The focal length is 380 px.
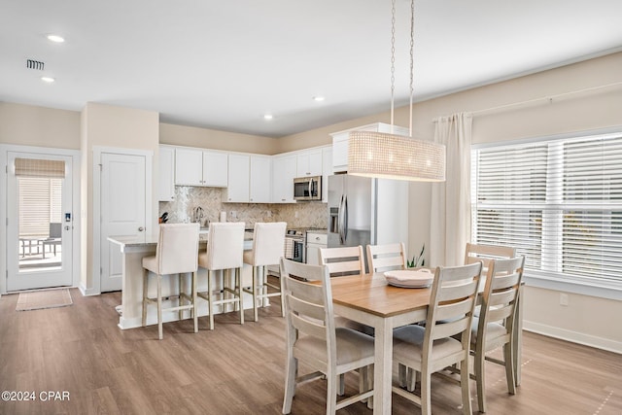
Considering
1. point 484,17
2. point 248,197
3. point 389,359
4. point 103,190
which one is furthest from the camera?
point 248,197

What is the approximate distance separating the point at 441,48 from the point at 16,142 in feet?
18.9

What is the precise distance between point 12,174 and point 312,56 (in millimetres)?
4733

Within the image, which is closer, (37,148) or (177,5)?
(177,5)

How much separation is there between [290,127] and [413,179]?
4658mm

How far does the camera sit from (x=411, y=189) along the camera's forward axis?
5270 mm

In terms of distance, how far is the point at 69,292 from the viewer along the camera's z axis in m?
5.66

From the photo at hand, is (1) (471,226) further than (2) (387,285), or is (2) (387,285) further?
(1) (471,226)

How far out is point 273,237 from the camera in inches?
177

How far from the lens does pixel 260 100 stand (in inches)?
206

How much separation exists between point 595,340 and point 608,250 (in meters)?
0.85

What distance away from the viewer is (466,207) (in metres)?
4.50

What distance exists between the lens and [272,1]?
8.91ft

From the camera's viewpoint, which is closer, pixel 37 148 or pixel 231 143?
pixel 37 148

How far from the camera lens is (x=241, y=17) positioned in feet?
9.67

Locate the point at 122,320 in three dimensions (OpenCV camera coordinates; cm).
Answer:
(-197, 118, 402)

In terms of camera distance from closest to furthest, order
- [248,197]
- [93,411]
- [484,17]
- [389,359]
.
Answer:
[389,359], [93,411], [484,17], [248,197]

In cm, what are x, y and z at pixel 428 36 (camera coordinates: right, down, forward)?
(98, -143, 322)

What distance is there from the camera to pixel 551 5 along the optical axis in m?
2.70

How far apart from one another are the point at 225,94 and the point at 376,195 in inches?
92.2

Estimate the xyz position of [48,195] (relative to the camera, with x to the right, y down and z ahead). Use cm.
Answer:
(-392, -17, 574)

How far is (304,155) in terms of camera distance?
667 cm

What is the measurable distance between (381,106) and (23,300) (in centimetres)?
551
